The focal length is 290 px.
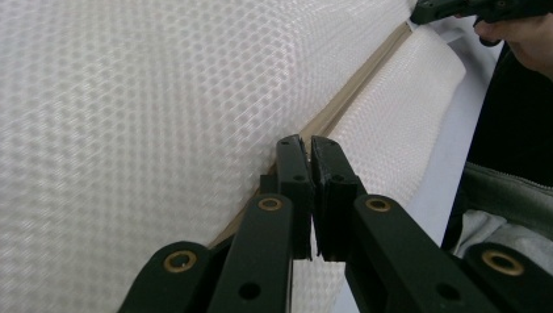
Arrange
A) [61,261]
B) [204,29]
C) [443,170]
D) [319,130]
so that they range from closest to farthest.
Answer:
[61,261] < [204,29] < [319,130] < [443,170]

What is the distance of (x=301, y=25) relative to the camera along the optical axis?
17.0 centimetres

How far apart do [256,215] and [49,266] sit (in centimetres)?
7.3

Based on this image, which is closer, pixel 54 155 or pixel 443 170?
pixel 54 155

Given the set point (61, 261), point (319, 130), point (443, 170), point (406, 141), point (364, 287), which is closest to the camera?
point (364, 287)

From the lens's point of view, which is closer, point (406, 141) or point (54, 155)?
point (54, 155)

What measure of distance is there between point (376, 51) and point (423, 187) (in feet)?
0.40

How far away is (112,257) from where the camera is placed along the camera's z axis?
0.306ft

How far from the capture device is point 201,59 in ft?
0.42

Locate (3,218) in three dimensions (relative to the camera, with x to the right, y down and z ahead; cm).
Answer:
(-7.8, 1.8, 8.1)

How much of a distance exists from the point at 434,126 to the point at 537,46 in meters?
0.16

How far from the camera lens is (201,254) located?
0.06 metres

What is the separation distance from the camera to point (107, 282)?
0.300 ft

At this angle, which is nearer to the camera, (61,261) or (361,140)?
(61,261)

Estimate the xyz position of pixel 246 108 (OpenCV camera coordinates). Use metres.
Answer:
(-0.014, -0.022, 0.128)

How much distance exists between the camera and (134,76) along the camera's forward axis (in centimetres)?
12.5

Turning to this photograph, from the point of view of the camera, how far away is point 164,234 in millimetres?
101

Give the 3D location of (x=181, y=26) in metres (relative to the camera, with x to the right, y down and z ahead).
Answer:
(-0.043, -0.058, 0.128)

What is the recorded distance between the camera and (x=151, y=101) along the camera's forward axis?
0.363ft

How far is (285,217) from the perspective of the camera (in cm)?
7.0

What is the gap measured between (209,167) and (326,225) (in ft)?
0.18

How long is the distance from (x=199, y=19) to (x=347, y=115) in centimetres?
10.0

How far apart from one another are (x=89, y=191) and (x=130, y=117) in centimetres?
3.1
